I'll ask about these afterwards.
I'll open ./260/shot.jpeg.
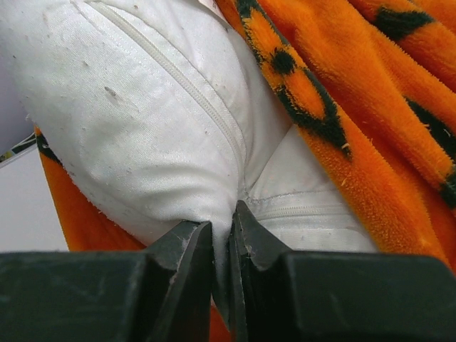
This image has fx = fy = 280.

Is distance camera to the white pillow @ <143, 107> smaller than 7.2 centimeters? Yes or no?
No
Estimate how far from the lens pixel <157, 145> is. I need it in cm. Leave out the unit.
12.1
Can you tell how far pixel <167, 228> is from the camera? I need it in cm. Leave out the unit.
11.9
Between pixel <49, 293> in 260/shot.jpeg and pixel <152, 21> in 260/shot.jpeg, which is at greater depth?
pixel <152, 21> in 260/shot.jpeg
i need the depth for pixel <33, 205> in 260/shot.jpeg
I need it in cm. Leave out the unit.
55.0
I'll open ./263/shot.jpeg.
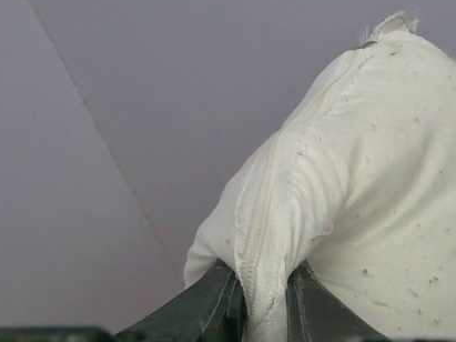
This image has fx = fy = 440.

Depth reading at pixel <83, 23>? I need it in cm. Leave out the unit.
41.1
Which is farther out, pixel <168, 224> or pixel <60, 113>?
pixel <168, 224>
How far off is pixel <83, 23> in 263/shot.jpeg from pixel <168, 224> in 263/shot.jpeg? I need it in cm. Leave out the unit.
24.9
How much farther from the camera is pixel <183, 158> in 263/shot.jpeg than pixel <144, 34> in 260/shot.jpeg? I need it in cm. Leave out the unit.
35.1
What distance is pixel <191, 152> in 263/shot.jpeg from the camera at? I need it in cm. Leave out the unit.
47.6
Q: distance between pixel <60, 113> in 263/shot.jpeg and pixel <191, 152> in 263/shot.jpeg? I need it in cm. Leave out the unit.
13.0
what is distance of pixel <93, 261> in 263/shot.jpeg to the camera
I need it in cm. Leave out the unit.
46.9
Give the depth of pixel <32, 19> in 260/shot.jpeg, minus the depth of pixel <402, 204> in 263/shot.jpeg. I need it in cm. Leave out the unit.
-3.6
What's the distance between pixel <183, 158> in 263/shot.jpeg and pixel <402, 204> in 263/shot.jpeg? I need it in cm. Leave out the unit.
34.7
